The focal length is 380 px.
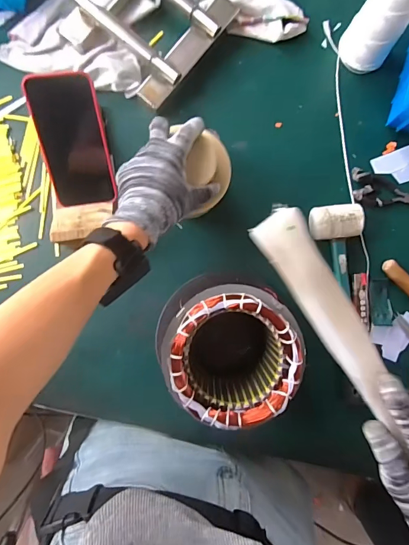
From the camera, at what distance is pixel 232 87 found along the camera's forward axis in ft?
1.864

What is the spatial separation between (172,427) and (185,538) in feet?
0.839

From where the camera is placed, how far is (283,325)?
391 mm

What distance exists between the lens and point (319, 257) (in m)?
0.270

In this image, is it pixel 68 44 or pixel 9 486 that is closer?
pixel 68 44

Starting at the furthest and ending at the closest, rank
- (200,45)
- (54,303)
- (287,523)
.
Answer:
(200,45) → (287,523) → (54,303)

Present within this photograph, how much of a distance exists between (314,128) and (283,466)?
0.556 m

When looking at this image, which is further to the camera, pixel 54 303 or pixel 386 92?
pixel 386 92

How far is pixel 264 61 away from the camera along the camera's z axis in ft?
1.871

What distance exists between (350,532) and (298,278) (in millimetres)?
1242

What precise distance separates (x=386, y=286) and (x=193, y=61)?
0.440 m

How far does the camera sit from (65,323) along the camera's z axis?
0.324m

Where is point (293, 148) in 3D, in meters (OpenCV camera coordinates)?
(0.137, -0.190, 0.569)

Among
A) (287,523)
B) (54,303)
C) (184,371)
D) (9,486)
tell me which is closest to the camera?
(54,303)

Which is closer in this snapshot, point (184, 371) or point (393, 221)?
point (184, 371)

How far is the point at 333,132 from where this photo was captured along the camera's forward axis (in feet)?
1.854

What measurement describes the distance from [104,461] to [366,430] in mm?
315

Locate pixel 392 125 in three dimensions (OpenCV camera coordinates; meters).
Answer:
(0.289, -0.227, 0.562)

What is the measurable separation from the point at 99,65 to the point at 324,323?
1.592 ft

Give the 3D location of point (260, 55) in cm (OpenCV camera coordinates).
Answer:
(8.7, -33.5, 57.1)

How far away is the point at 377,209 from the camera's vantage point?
0.559 meters

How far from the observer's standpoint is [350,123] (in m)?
0.567

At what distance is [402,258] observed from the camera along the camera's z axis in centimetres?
56.3
